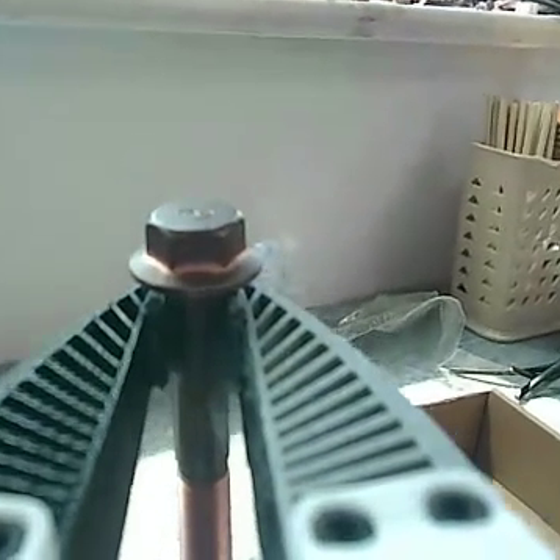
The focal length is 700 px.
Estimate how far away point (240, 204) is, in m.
0.563
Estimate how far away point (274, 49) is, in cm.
53.5
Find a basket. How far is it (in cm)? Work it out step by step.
Pixel: (542, 216)
Edges: (514, 340), (554, 161)
Apparent span = sqrt((554 - 514)^2 + (340 - 161)^2) = 183 px
Actual span ≈ 15.5 cm
Depth = focal length * actual span / apparent span = 700 * 15.5 / 183 = 59.3 cm
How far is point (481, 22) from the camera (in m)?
0.600
